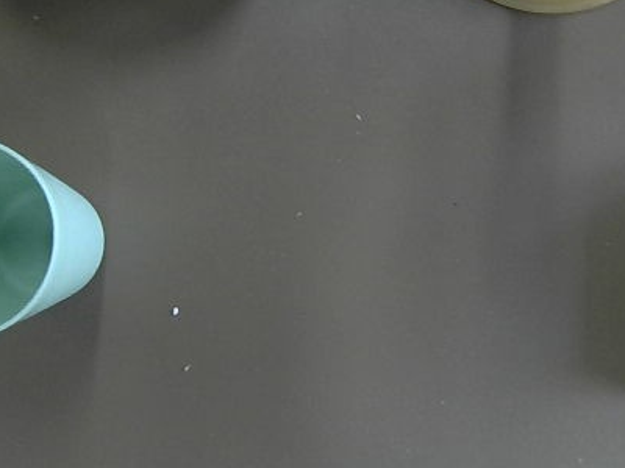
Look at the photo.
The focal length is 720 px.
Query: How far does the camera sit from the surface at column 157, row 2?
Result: Approx. 36.4 centimetres.
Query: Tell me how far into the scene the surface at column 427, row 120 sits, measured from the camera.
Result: Approx. 35.5 centimetres.
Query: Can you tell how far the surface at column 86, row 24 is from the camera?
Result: Approx. 36.5 centimetres.
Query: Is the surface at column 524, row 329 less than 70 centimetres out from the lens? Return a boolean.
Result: True
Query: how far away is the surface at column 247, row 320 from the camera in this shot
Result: Approx. 35.7 centimetres.
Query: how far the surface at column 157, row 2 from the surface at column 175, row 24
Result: Approx. 1.5 centimetres.
